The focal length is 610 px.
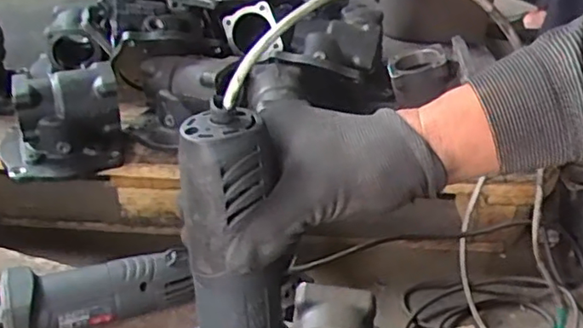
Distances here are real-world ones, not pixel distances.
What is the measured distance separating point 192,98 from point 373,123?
46.9cm

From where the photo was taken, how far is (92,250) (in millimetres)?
852

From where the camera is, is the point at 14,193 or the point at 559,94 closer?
the point at 559,94

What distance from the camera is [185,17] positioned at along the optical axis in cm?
85.8

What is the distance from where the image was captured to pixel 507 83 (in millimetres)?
344

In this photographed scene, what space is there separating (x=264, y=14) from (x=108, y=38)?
0.742ft

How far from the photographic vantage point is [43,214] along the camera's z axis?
0.869 metres

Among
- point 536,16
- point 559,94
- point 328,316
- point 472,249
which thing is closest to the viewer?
point 559,94

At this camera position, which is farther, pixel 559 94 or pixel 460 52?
pixel 460 52

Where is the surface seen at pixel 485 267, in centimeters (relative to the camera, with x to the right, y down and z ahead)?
(28.3, 15.1, 88.8)

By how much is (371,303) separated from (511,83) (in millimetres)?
245

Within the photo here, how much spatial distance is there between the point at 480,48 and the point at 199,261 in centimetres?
95.0

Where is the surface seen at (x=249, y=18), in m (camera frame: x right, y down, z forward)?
(-0.060, -0.209, 0.871)

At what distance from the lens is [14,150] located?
2.556ft

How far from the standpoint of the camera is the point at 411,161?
1.125 feet

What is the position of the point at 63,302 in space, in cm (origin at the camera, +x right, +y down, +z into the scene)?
(-20.8, 12.6, 55.9)

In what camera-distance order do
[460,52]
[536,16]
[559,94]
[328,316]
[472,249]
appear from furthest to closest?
[536,16]
[472,249]
[460,52]
[328,316]
[559,94]

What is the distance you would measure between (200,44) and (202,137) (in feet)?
1.648

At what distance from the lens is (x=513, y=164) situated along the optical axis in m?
0.359

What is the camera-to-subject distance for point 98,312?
56.8 cm

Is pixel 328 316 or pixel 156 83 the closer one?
pixel 328 316

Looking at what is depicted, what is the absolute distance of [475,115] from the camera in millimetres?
345

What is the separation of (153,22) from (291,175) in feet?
1.811
